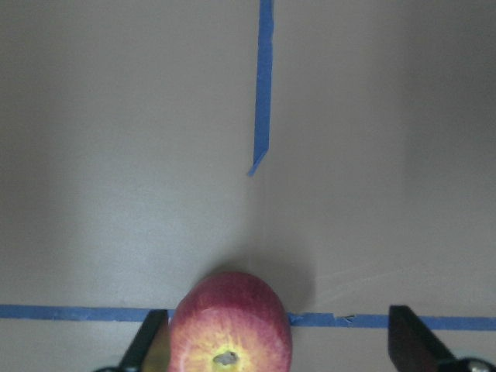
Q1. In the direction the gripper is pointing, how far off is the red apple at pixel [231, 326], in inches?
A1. roughly 1.2 in

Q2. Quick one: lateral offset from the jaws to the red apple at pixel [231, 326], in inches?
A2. left 0.9 in

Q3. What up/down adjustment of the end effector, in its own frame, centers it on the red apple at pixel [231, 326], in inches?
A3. down 0.9 in

